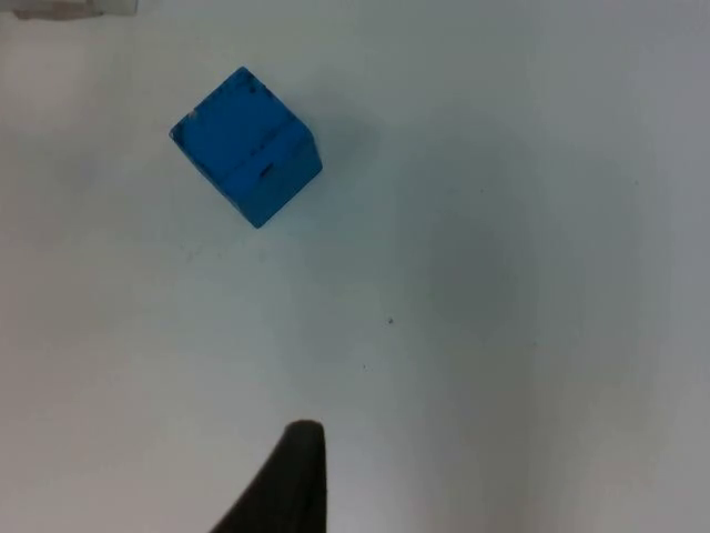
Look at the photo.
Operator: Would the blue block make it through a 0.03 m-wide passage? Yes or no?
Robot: No
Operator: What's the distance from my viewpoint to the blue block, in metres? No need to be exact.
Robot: The camera is 0.32 m from the blue block.
